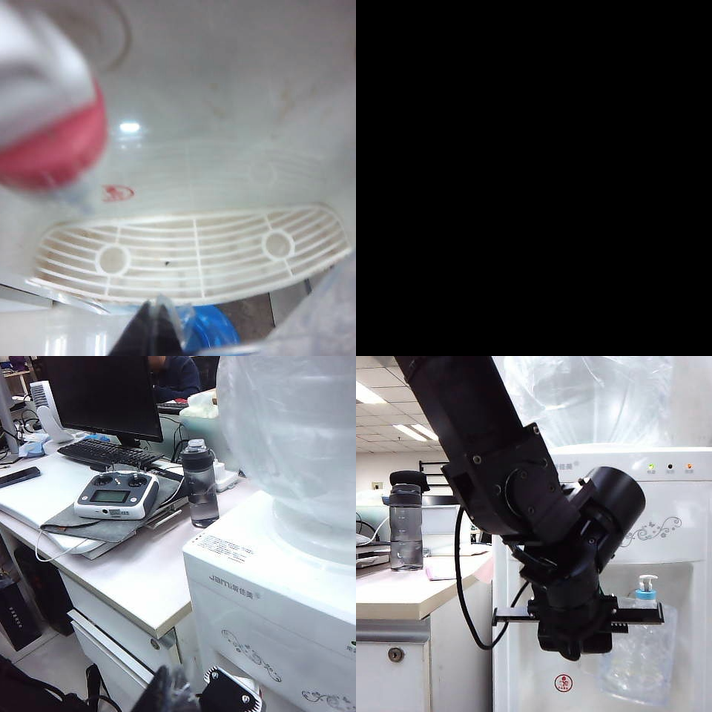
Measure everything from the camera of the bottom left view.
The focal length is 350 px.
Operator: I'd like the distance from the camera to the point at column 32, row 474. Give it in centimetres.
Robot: Looks like 119.2 cm.
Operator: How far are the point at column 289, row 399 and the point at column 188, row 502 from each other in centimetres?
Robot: About 69.2 cm.
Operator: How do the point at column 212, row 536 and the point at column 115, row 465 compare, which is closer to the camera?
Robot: Closer: the point at column 212, row 536
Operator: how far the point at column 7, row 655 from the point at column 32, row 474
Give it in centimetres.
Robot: About 85.4 cm, straight-line.
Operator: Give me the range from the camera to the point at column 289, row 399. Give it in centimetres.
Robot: It's about 26.1 cm away.
